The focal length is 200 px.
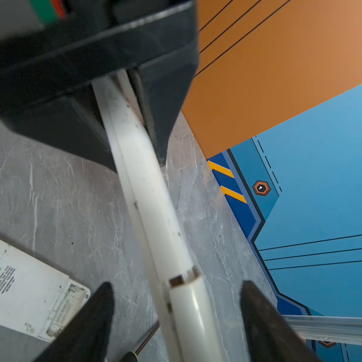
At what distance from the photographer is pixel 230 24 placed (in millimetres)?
457

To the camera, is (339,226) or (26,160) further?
(339,226)

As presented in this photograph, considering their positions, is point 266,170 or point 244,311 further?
point 266,170

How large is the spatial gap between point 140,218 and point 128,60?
0.156 feet

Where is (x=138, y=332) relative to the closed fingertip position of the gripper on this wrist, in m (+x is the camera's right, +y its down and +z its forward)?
(-0.057, 0.154, 0.198)

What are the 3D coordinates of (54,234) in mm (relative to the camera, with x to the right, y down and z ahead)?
(-155, 61, 247)

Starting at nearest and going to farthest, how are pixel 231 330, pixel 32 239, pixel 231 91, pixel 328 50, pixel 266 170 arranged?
pixel 32 239 → pixel 328 50 → pixel 231 330 → pixel 231 91 → pixel 266 170

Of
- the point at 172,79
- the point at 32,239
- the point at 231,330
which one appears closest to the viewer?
the point at 172,79

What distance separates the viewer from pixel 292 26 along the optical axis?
41.3cm

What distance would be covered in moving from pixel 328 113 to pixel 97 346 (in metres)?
0.547

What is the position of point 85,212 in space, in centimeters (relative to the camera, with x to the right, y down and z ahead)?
(-13.4, 4.2, 28.5)

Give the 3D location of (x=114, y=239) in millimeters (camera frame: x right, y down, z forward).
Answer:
(-100, 82, 306)

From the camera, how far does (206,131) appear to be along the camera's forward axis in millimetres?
582

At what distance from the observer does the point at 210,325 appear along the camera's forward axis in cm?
7.0

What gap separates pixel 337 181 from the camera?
49.3cm

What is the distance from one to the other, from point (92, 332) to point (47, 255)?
0.207m

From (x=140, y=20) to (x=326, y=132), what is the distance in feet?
1.770

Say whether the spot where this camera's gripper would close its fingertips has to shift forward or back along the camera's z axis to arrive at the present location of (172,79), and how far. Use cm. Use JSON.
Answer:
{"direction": "back", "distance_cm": 3.4}

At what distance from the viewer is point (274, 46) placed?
43.9cm

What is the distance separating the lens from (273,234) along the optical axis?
0.623m

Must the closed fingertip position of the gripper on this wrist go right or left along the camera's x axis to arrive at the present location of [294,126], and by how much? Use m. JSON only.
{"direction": "right", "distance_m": 0.271}

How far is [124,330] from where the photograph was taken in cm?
27.9

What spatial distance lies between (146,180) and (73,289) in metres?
0.228

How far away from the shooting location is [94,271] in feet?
0.891

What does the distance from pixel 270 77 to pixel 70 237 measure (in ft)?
1.628

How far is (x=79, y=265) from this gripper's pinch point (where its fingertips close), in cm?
21.3

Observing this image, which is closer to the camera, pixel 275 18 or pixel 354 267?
pixel 275 18
